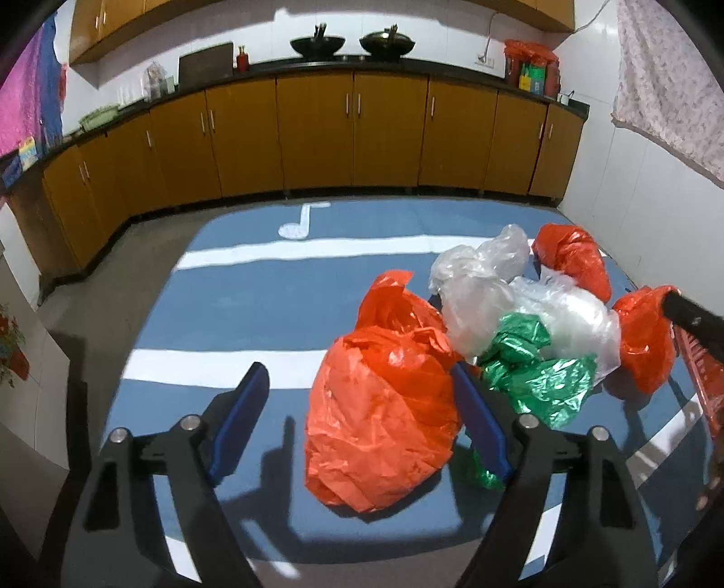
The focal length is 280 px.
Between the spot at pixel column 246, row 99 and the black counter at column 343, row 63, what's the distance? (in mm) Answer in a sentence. distance from the spot at pixel column 246, row 99 to the black counter at column 343, row 63 is roughly 501 millimetres
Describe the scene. Several knotted plastic bags in red, white and green sit on a table with a blue and white striped cover. Behind it is a curved-looking kitchen counter with brown cabinets below and two dark pans on top. Two dark gripper fingers reach in from the bottom of the view.
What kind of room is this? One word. Kitchen
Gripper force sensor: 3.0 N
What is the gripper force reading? The gripper force sensor reads 3.0 N.
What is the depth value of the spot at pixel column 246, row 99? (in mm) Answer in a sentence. Looking through the camera, the spot at pixel column 246, row 99 is about 1032 millimetres away.
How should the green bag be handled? Grip it gently by its gathered plastic and lift slowly so the thin plastic doesn't tear.
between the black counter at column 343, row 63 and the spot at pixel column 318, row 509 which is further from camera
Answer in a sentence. In terms of distance to the camera, between the black counter at column 343, row 63 and the spot at pixel column 318, row 509 the larger belongs to the black counter at column 343, row 63.
